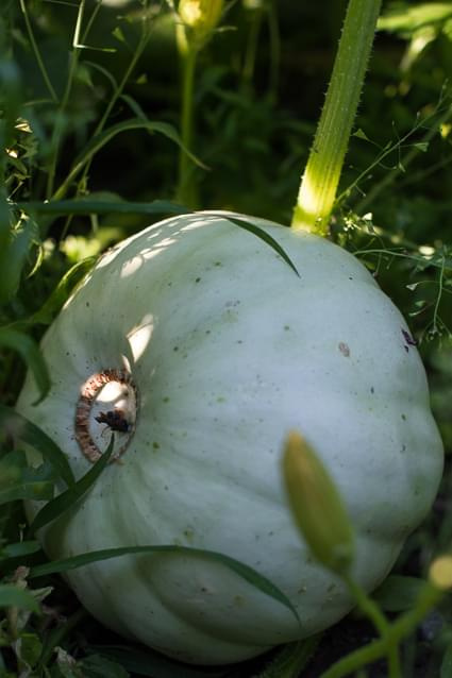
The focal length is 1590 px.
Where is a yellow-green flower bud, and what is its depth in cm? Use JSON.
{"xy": [317, 506], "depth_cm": 62.6}
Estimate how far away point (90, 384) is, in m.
0.910
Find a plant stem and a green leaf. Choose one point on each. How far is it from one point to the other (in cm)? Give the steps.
Plant stem: at (187, 130), depth ≈ 111.8 cm
Green leaf: at (167, 549), depth ≈ 82.1 cm
Difference in the image plane ≈ 25.6 cm
Depth difference = 111.8 - 82.1 = 29.7 cm
Straight-line distance = √(difference in the image plane² + depth difference²) = √(25.6² + 29.7²) = 39.2 cm
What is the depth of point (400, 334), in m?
0.878
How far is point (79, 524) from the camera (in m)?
0.880
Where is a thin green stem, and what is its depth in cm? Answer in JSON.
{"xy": [118, 91], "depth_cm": 95.9}
